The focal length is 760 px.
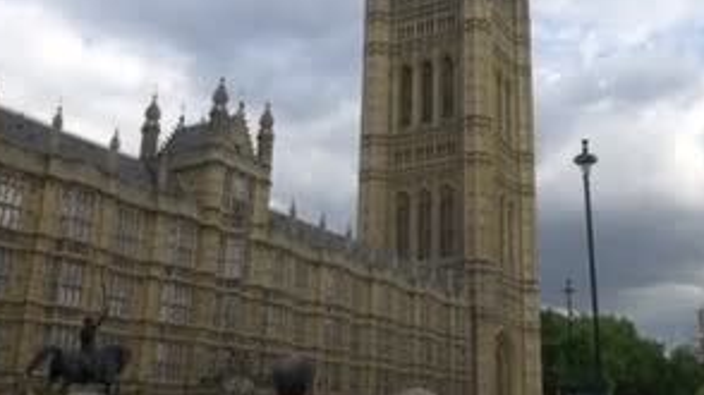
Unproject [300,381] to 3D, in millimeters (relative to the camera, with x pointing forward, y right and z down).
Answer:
(3955, -246, 940)

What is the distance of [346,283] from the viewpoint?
52337 mm

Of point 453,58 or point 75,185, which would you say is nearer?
point 75,185

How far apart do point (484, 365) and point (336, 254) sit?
78.1ft

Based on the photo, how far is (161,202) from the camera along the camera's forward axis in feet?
127

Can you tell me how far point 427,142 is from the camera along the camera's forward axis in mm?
76203

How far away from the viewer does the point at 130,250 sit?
37.1 meters

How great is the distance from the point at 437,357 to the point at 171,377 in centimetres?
2983

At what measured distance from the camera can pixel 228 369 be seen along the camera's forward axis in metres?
39.7

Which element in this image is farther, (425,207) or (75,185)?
(425,207)

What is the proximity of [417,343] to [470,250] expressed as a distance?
44.7 feet

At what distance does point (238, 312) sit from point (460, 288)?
30825mm

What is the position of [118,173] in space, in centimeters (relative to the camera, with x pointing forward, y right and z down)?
(3776, -1073, -113)

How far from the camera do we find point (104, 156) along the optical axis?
39.0m

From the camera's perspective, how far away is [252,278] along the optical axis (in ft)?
142

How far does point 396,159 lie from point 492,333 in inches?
804

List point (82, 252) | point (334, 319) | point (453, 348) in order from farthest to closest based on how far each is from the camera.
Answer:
point (453, 348) > point (334, 319) > point (82, 252)

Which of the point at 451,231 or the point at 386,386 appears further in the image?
the point at 451,231

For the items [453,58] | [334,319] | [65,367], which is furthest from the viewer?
[453,58]

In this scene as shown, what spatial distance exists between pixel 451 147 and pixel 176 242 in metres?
40.7

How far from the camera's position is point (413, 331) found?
59.6 metres

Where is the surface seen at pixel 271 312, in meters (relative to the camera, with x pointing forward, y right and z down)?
(44.66, -4.39, 6.57)

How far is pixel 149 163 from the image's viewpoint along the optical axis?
4306 centimetres
